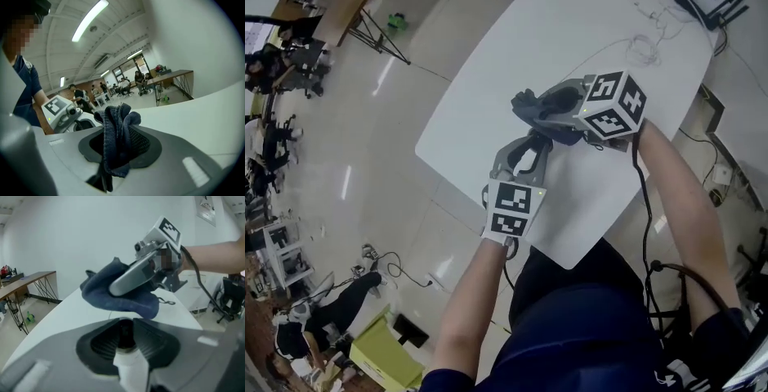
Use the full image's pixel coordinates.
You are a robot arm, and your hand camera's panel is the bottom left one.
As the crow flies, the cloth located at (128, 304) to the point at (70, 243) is 121.0 cm.
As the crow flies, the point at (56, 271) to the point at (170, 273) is 150.7 cm.
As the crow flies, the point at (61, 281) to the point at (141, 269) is 143.9 cm.
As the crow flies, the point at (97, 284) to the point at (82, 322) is 19.9 cm.
